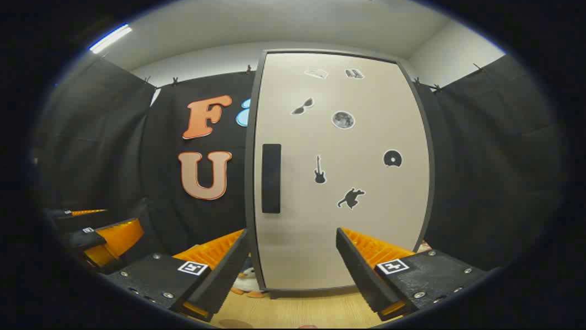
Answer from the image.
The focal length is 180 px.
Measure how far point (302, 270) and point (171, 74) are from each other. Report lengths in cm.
225.3 centimeters
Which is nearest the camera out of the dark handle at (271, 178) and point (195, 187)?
the dark handle at (271, 178)
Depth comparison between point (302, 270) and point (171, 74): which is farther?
point (171, 74)
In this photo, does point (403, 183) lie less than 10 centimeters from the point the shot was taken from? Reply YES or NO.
NO
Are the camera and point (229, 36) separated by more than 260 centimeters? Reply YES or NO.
NO
